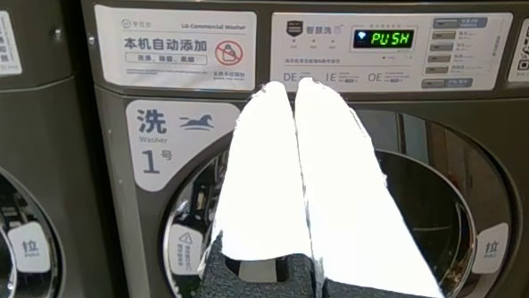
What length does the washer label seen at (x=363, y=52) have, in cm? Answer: 27.7cm.
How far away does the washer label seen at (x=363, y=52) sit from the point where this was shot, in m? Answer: 0.689m.
